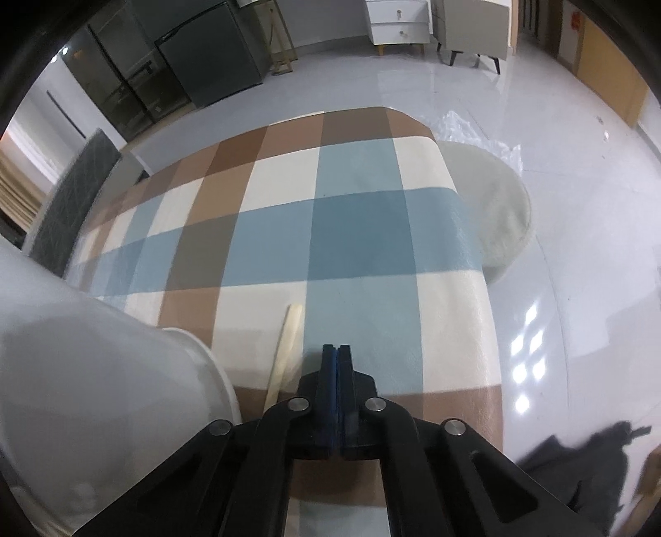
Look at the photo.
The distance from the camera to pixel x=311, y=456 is 0.06 meters.
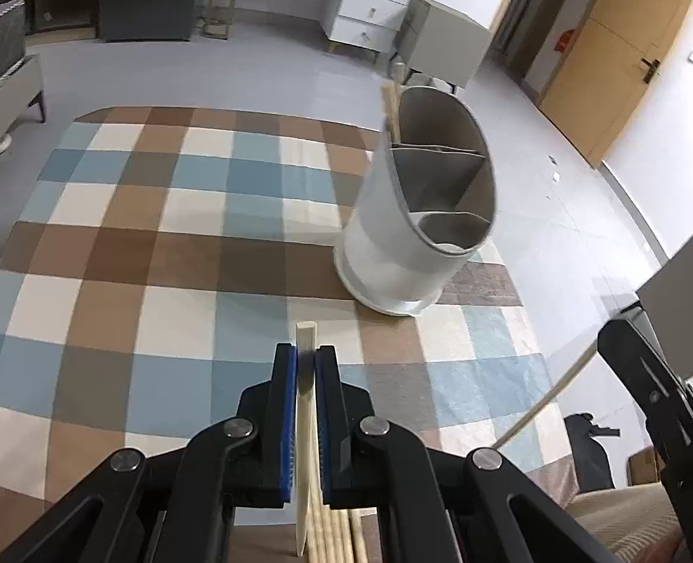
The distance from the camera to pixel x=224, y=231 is 0.33 meters.
